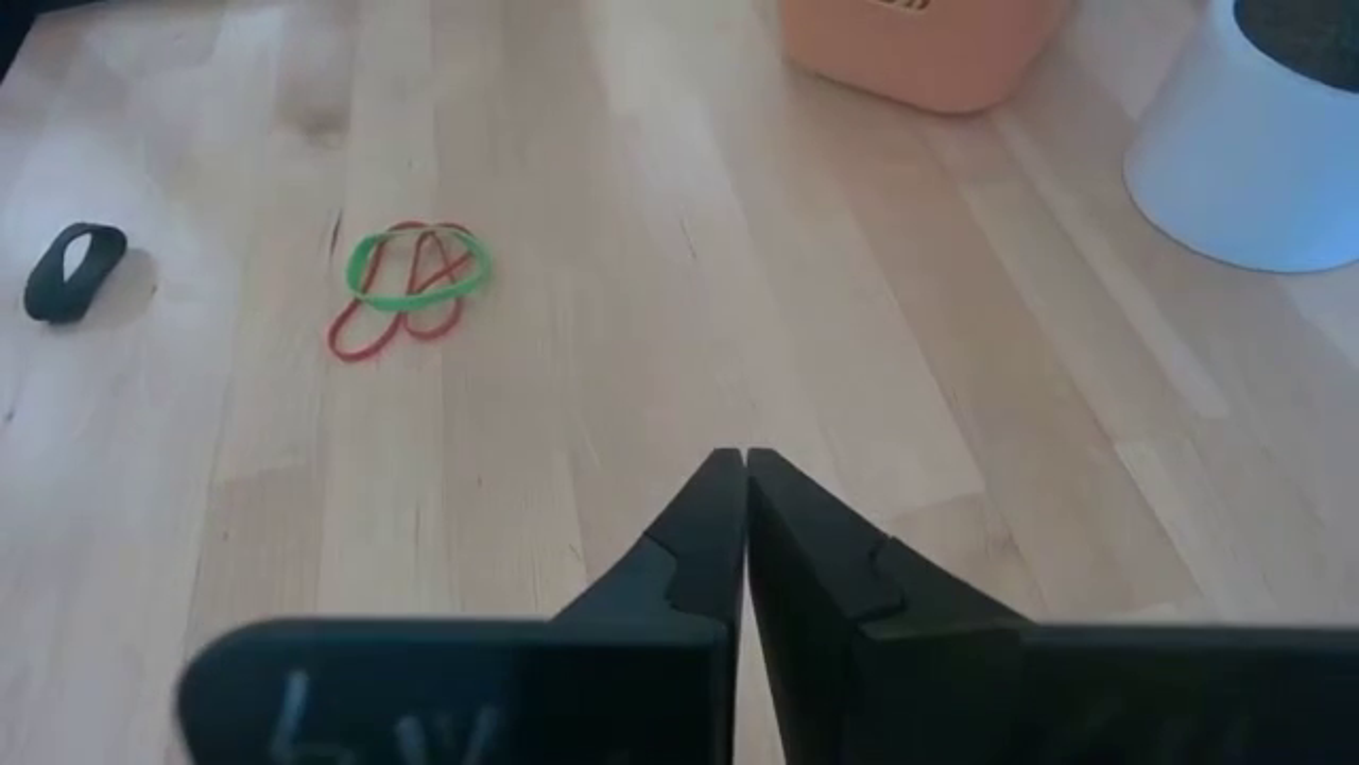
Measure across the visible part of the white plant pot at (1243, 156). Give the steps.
Real size ≈ 7.0 cm
Opposite edges: (1210, 257), (1312, 82)
Size in pixels = √((1312 - 1210)² + (257 - 82)²) = 203 px
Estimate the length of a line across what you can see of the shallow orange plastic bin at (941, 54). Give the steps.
Real size ≈ 11.3 cm
Opposite edges: (788, 56), (1037, 56)
Size in pixels = 1037 - 788 = 249 px
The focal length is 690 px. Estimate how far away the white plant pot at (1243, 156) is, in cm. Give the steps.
Depth = focal length × real size / size in pixels = 690 × 7.0 / 203 = 23.8 cm
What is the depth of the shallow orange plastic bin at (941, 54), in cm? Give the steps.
Depth = focal length × real size / size in pixels = 690 × 11.3 / 249 = 31.3 cm
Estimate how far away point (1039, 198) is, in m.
0.301
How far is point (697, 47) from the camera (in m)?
0.384
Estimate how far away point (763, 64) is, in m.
0.369
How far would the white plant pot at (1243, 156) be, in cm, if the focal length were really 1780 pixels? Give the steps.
Depth = focal length × real size / size in pixels = 1780 × 7.0 / 203 = 61.4 cm
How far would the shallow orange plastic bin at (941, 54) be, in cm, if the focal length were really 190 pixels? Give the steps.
Depth = focal length × real size / size in pixels = 190 × 11.3 / 249 = 8.6 cm
